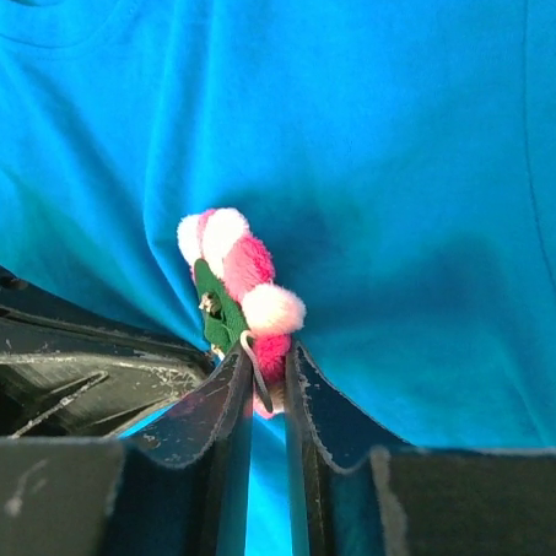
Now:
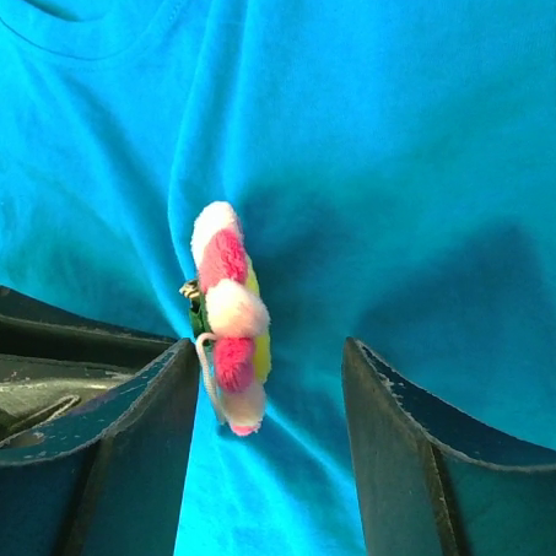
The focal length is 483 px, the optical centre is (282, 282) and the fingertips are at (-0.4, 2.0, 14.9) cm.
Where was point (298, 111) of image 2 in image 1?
[269, 115]
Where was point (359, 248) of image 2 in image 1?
[333, 255]
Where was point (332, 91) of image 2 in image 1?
[302, 96]
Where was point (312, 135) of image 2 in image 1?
[283, 140]
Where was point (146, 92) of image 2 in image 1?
[108, 84]
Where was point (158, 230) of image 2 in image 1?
[132, 228]
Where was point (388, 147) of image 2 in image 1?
[359, 156]
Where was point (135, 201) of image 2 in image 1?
[104, 199]
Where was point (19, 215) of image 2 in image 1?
out of view
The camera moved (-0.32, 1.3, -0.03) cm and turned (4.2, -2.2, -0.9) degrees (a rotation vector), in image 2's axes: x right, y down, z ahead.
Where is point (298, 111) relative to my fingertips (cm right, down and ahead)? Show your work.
Same point in image 1: (269, 115)
Lens distortion: small
Without the rotation = (269, 115) rotated by (-4.2, 2.2, 0.9) degrees = (290, 154)
Disparity in y = 154 - 111 = 43 px
Pixels from centre = 154 - 282 = -128 px
Depth = (focal length * move down - pixels from centre * move ahead) / disparity = (483 * 1.3 - (-128) * (-0.03)) / 43 = (627.9 - 3.84) / 43 = 624.06 / 43 = 14.5 cm
Right of the camera = (x - centre x) * depth / focal length = (298 - 282) * 14.5 / 483 = 0.5 cm
Down from the camera = (y - centre y) * depth / focal length = (111 - 282) * 14.5 / 483 = -5.1 cm
Offset = (right, down, depth) - fingertips = (0.5, -5.1, 14.5) - (-0.4, 2.0, 14.9) = (0.9, -7.1, -0.4) cm
Between the fingers? no
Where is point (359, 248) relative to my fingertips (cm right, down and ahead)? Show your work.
Same point in image 1: (333, 255)
Lens distortion: small
Without the rotation = (333, 255) rotated by (-4.2, 2.2, 0.9) degrees = (352, 291)
Disparity in y = 291 - 248 = 43 px
Pixels from centre = 291 - 282 = 9 px
Depth = (focal length * move down - pixels from centre * move ahead) / disparity = (483 * 1.3 - 9 * (-0.03)) / 43 = (627.9 - (-0.27)) / 43 = 628.17 / 43 = 14.6 cm
Right of the camera = (x - centre x) * depth / focal length = (359 - 282) * 14.6 / 483 = 2.3 cm
Down from the camera = (y - centre y) * depth / focal length = (248 - 282) * 14.6 / 483 = -1.0 cm
Offset = (right, down, depth) - fingertips = (2.3, -1.0, 14.6) - (-0.4, 2.0, 14.9) = (2.7, -3.0, -0.3) cm
Between the fingers? no
